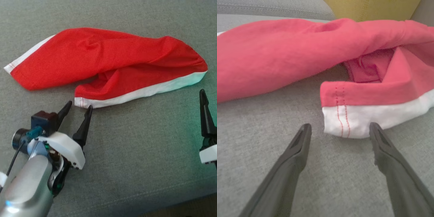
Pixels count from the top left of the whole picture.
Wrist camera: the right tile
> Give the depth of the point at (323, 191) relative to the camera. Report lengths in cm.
About 9.4 centimeters
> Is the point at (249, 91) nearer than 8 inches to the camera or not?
Yes
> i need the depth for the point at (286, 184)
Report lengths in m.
About 0.064 meters
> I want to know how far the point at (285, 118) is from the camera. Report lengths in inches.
About 4.8 inches
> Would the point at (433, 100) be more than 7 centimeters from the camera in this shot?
Yes
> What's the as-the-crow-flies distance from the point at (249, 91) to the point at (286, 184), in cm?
About 8.1 centimeters
